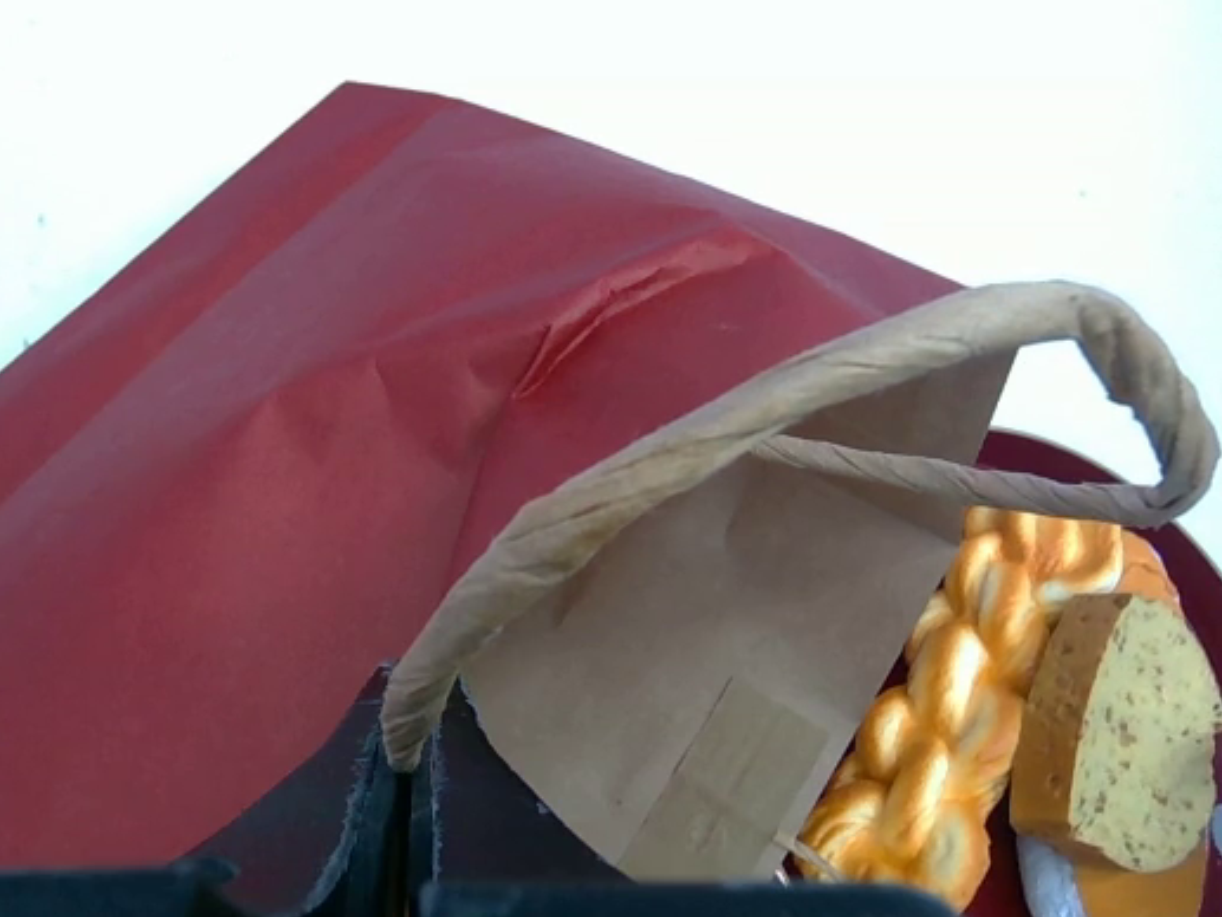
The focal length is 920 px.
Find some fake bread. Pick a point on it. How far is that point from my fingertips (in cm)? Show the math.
Where the fingertips would meet: pixel (432, 675), depth ≈ 14.8 cm
Fake bread: pixel (1112, 776), depth ≈ 35.6 cm
Forward = object depth - fingertip depth = 35.6 - 14.8 = 20.8 cm
Right of the fingertips ≈ 25.4 cm
Down from the fingertips ≈ 7.5 cm
Distance = √(forward² + right² + down²) = √(20.8² + 25.4² + 7.5²) = 33.7 cm
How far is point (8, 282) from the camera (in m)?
0.404
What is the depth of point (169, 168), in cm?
43.7
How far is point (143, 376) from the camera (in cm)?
36.8
